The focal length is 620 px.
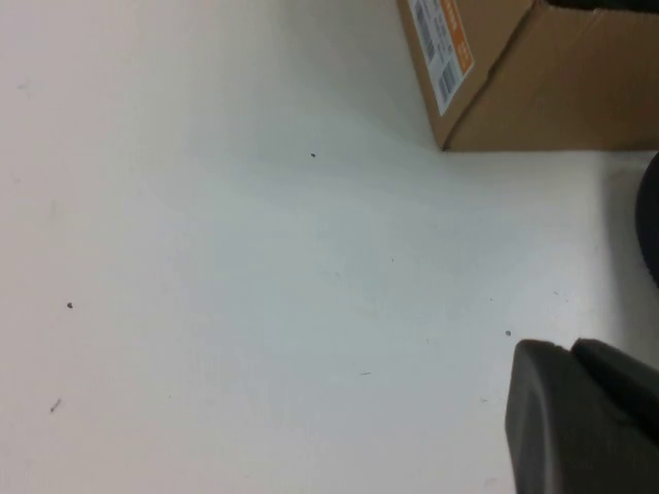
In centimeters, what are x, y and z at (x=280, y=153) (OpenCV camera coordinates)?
(-2.8, -6.8, 39.3)

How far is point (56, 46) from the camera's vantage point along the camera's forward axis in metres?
0.391

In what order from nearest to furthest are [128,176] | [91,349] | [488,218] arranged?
[91,349], [128,176], [488,218]

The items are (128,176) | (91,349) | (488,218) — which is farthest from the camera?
(488,218)

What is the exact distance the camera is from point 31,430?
293 millimetres

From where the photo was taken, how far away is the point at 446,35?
398 millimetres

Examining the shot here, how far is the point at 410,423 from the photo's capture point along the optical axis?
33.3cm

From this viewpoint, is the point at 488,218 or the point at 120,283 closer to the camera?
the point at 120,283

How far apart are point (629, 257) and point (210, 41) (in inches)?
12.32

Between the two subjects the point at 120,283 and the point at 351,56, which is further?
the point at 351,56

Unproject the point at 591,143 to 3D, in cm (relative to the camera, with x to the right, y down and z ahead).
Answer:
(18.6, -8.3, 44.2)

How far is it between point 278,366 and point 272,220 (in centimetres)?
8.9

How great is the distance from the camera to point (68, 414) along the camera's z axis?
300 millimetres

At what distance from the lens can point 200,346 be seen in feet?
1.075

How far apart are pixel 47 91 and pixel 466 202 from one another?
0.267 meters

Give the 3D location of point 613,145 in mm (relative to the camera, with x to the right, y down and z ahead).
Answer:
(205, -83, 450)

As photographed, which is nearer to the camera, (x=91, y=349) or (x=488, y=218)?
(x=91, y=349)

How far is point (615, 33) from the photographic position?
33.3 cm

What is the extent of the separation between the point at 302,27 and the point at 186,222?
180 mm

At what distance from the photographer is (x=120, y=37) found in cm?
40.6

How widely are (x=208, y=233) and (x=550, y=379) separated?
0.284 metres

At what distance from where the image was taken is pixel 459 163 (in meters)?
0.421

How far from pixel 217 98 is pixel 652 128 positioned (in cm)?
29.7
